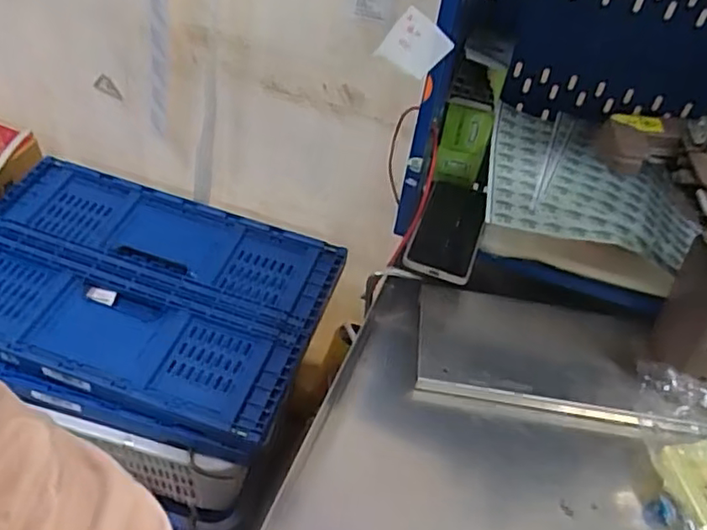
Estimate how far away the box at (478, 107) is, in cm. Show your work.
Edge pixels: (491, 31), (452, 183)
True size ≈ 20.3 cm
Apparent size = √((491 - 452)² + (183 - 31)²) = 157 px
Focal length ≈ 620 px
Distance = focal length · true size / apparent size = 620 · 20.3 / 157 = 80.2 cm
